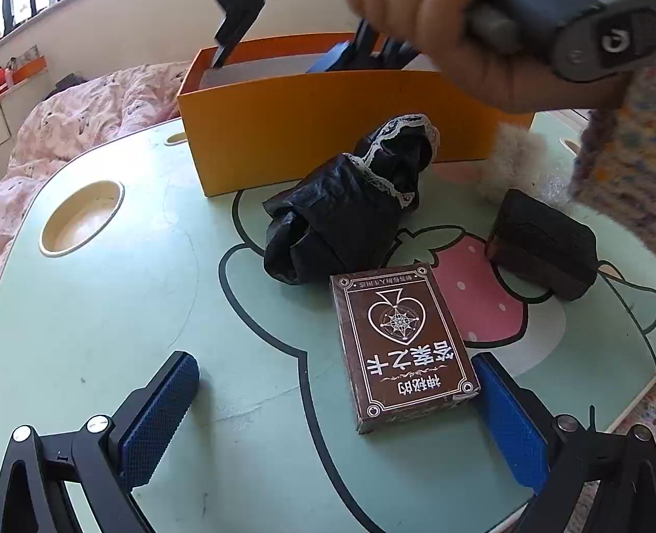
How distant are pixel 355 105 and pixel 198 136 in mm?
84

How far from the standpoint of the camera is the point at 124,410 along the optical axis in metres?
0.07

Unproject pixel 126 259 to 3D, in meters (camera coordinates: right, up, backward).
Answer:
(-0.112, 0.004, -0.151)

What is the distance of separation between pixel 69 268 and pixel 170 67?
0.92 metres

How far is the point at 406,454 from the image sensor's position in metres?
0.09

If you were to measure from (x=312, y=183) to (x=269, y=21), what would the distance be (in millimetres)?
1403

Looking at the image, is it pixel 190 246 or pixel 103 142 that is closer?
pixel 190 246

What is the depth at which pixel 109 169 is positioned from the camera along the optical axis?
0.21m

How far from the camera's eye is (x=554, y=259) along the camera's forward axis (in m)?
0.12

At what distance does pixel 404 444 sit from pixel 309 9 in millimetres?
1521

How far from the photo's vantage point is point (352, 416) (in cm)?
10.4

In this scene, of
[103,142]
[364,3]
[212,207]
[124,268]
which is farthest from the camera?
[103,142]

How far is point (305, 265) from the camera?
11.7 centimetres

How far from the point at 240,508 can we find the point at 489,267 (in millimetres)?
152

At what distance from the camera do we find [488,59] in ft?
0.21

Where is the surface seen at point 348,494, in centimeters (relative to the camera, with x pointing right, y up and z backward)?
(0.7, -7.5, -8.5)

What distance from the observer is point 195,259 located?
151 mm

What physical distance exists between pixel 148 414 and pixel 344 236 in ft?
0.29

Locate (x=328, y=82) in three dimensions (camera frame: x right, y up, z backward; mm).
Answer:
(0, 92, -140)

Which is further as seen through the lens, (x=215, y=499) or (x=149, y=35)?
(x=149, y=35)

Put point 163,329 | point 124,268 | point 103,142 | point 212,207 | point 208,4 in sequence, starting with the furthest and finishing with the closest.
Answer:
point 208,4, point 103,142, point 212,207, point 124,268, point 163,329

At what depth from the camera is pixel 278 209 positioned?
12.1cm

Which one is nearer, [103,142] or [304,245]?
[304,245]
